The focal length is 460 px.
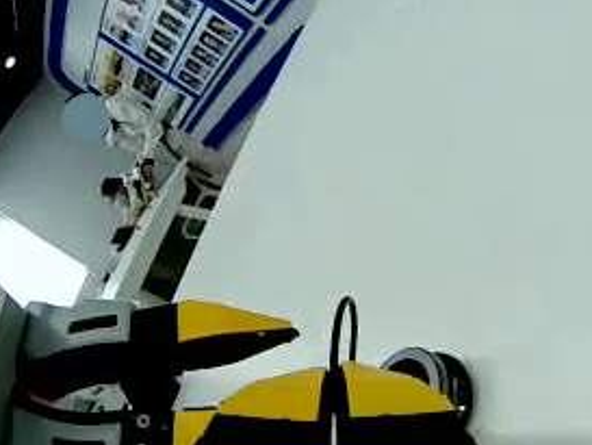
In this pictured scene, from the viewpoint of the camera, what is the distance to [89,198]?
4.20 meters

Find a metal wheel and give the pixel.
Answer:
(426, 378)

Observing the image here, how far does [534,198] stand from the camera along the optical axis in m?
0.17

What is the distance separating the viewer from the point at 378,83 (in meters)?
0.39

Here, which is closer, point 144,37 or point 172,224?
point 172,224

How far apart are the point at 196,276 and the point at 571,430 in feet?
1.89

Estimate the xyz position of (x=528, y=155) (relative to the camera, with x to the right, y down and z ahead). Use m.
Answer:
(0.104, -0.028, 0.186)

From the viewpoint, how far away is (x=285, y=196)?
47.0cm

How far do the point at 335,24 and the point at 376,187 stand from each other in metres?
0.51

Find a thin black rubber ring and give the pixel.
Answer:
[343, 322]

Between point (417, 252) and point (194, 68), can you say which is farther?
point (194, 68)

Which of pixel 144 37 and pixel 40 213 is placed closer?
pixel 144 37

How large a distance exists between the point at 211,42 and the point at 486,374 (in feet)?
10.69

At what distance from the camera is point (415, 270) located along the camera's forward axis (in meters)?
0.22

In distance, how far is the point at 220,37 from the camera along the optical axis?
2.99 meters

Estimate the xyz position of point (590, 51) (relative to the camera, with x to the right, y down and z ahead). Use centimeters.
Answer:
(13.7, -7.6, 17.0)

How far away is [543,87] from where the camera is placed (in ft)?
0.64

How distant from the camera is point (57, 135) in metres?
4.17

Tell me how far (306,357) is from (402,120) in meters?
0.18
